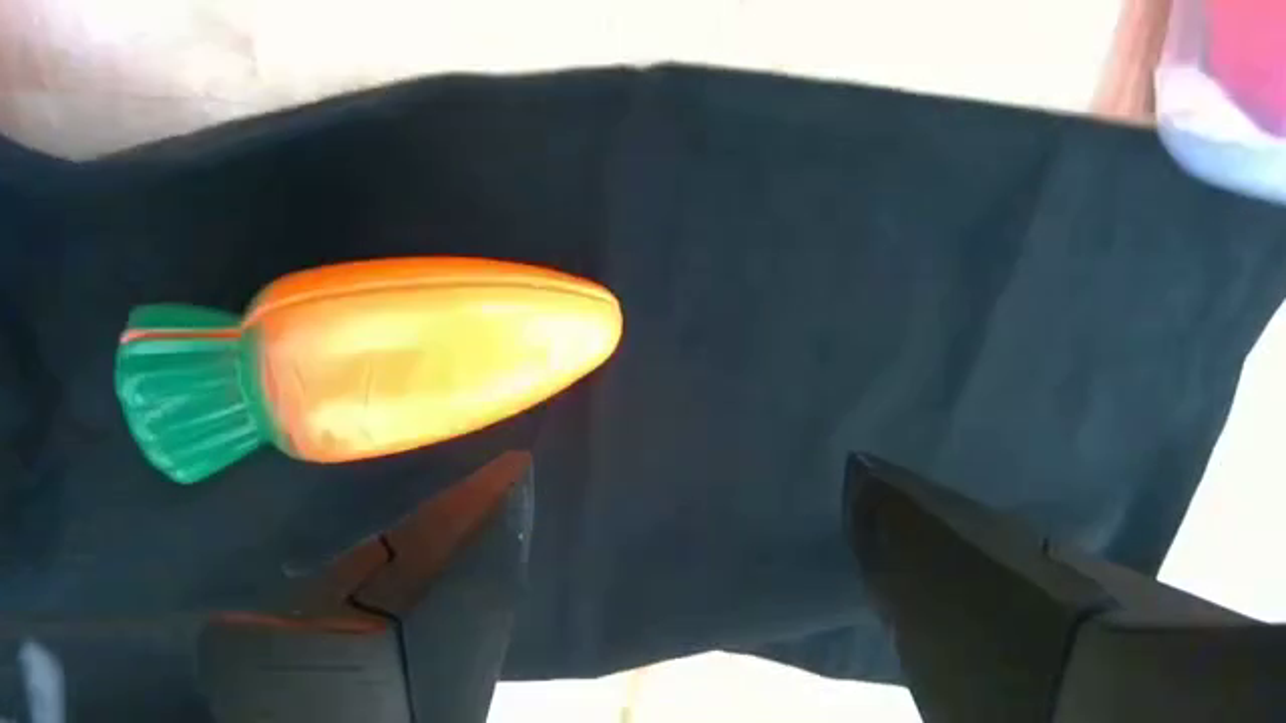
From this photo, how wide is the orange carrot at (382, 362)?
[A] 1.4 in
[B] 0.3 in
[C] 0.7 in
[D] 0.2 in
A
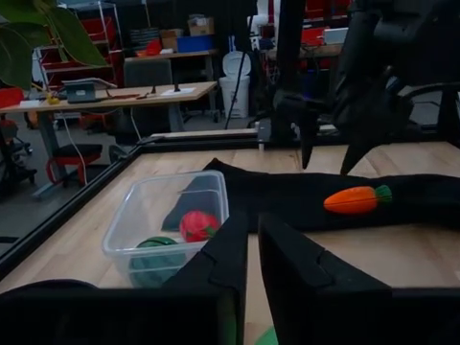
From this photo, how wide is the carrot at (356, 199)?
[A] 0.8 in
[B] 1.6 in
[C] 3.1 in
B
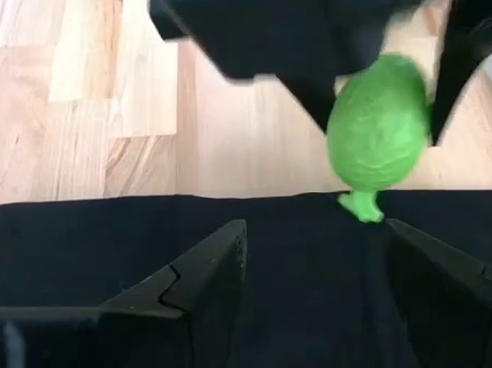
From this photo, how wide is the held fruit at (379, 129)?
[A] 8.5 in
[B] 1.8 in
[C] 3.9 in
B
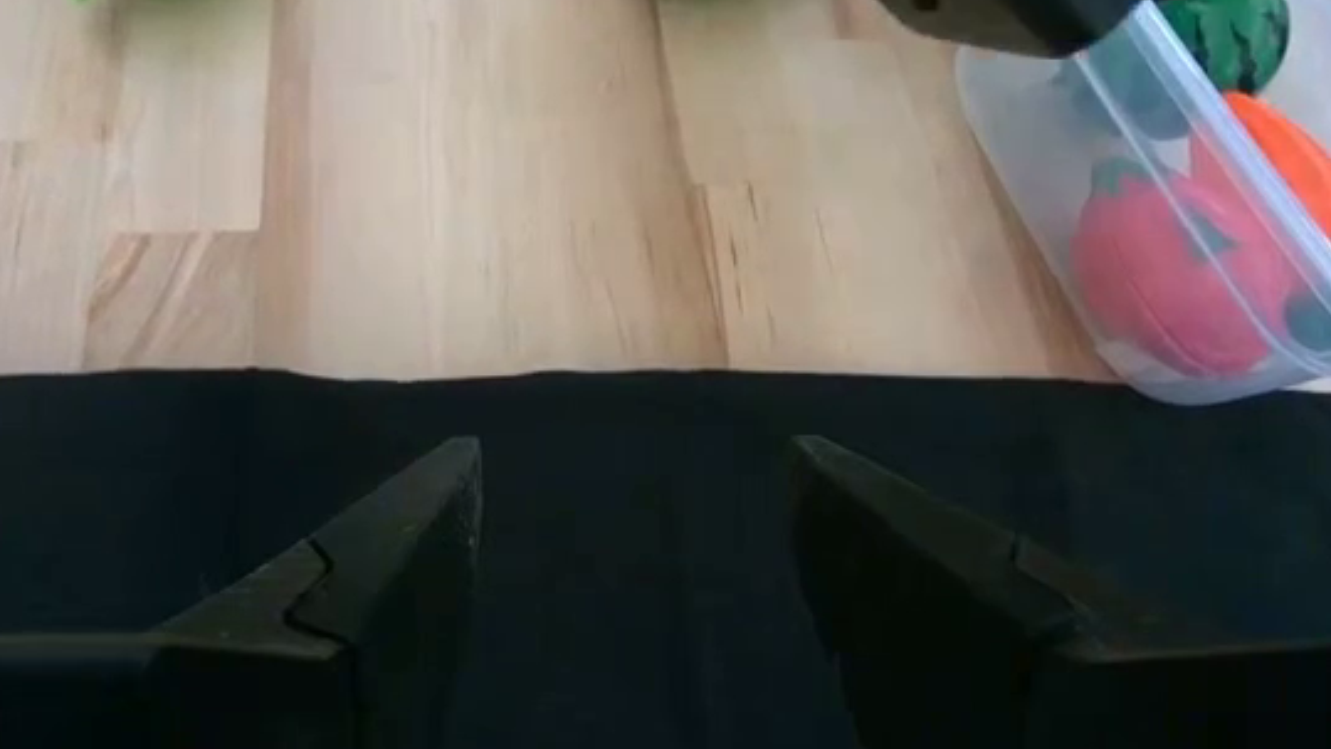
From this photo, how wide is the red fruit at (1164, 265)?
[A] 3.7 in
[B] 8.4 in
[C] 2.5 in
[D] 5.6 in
C
